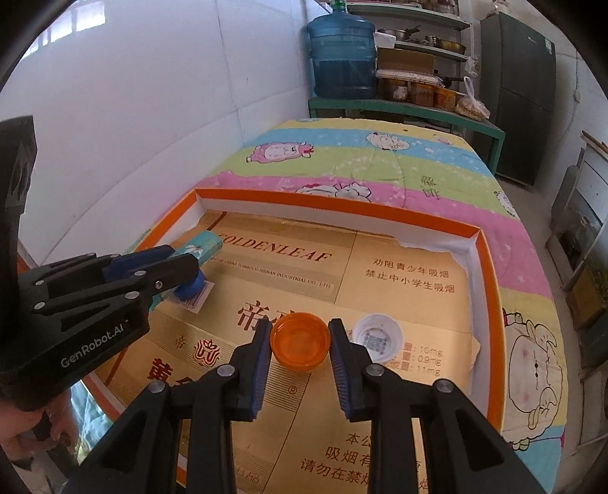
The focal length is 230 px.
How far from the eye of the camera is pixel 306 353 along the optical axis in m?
0.11

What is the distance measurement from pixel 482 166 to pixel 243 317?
48.2cm

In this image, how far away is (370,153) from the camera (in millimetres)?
344

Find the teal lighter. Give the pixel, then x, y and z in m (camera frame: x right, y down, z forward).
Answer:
(203, 245), at (-0.078, -0.016, 0.171)

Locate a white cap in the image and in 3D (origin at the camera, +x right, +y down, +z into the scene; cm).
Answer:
[377, 334], at (4.5, 4.2, 13.2)

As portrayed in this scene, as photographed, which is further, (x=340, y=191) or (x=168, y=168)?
(x=168, y=168)

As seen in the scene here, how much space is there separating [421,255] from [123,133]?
368mm

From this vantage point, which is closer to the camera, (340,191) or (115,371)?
(115,371)

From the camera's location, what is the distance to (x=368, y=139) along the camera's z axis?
39.5 cm

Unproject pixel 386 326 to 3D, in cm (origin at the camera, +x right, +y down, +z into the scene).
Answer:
(5.1, 3.7, 13.1)

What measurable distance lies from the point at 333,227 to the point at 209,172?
0.29 m

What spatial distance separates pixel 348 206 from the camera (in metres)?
0.20

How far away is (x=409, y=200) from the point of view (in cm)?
24.6

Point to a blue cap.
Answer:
(191, 286)

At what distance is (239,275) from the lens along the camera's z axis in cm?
18.5

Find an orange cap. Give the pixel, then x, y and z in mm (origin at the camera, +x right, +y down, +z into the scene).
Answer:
[300, 340], at (-1, 38, 115)

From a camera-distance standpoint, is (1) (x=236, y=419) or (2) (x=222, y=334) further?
(2) (x=222, y=334)

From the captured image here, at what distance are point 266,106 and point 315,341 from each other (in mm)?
606

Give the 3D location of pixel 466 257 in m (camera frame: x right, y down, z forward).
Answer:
(0.146, -0.007, 0.170)

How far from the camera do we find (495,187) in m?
0.27

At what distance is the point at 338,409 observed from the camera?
11.5cm
